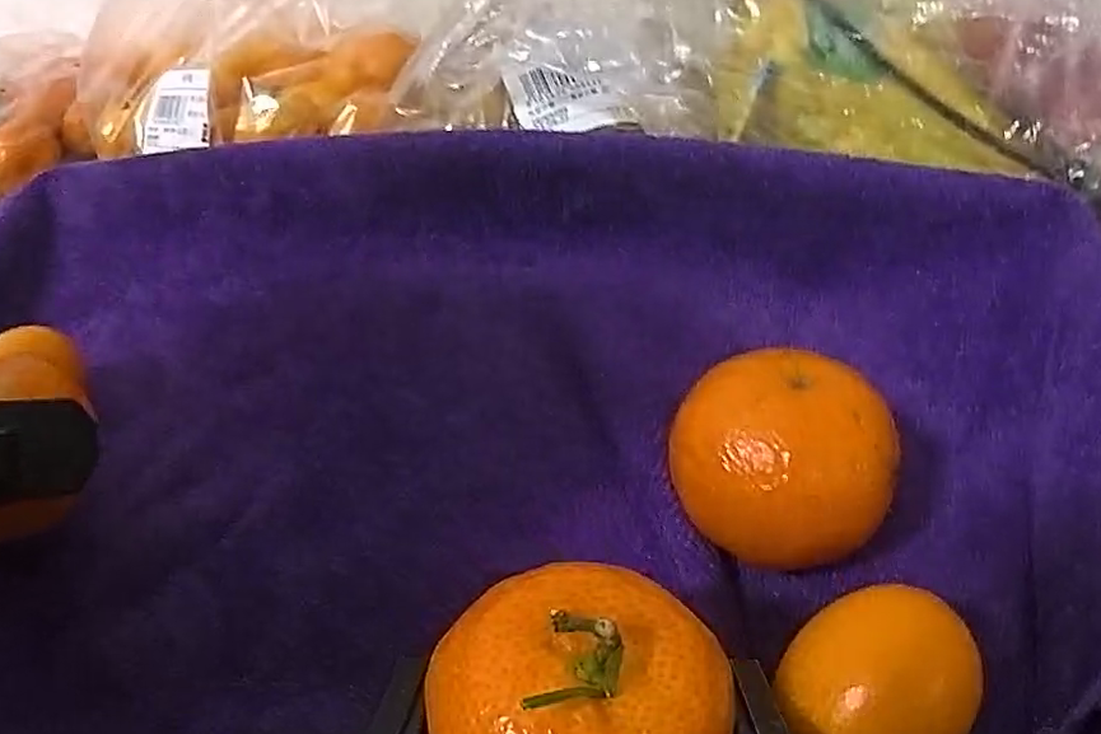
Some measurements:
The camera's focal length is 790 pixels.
which is nearer, the towel at x=383, y=375 or the large stemmed mandarin at x=574, y=696
Use a full sentence.
Of the large stemmed mandarin at x=574, y=696 and the towel at x=383, y=375, the one nearer the lens is the large stemmed mandarin.
Planning a pinch grasp on the smaller orange at x=787, y=449: how wide is it (millimeters)? No need to be exact. Tell me briefly.
The smaller orange at x=787, y=449 is approximately 41 mm in width.
What depth does the camera see the smaller orange at x=787, y=449 at (millimeters)? No need to be exact. Use a full sentence.
The smaller orange at x=787, y=449 lies at roughly 127 mm from the camera.
